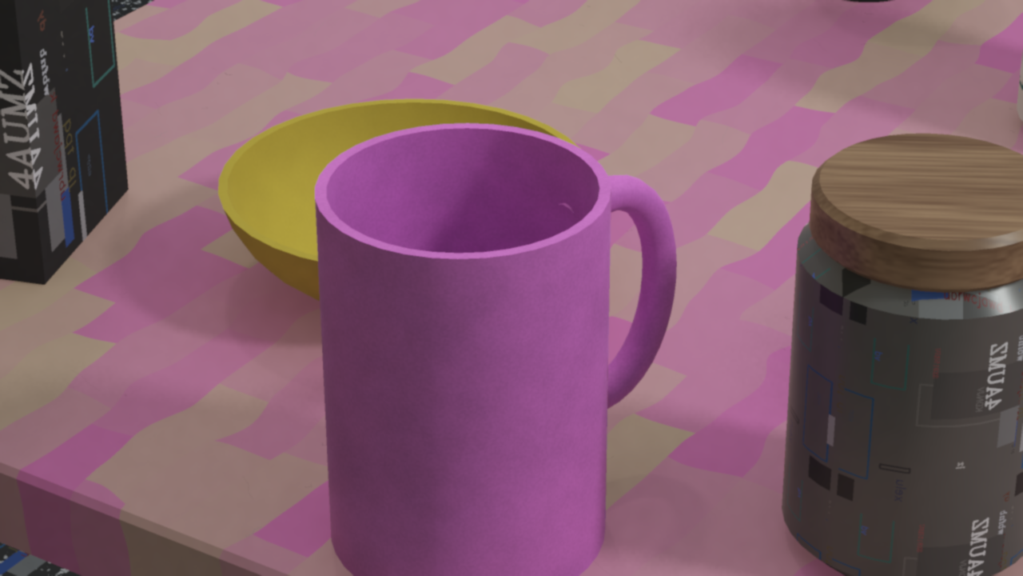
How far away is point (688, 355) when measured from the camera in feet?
2.592

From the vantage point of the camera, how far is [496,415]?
646 mm

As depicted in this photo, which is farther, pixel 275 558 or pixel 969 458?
pixel 275 558

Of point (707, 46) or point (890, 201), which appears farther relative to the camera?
point (707, 46)

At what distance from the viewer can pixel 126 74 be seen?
38.44 inches

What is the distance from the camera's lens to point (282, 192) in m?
0.849

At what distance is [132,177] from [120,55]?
107 mm

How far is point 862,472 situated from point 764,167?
0.259 meters

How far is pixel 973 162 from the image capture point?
0.665 meters

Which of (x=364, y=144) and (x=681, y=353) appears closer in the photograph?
(x=364, y=144)

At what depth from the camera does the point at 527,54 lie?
3.250 feet

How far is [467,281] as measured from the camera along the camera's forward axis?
62.6 cm

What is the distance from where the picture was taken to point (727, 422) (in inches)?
29.76

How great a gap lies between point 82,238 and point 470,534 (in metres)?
0.248

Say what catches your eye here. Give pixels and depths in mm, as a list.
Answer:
- jar (909, 361): 640 mm

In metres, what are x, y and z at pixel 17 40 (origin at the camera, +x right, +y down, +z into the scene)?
(-0.154, -0.077, 0.787)

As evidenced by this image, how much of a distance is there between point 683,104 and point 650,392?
0.679ft

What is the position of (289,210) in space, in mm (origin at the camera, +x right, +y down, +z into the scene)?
(-75, -26, 848)
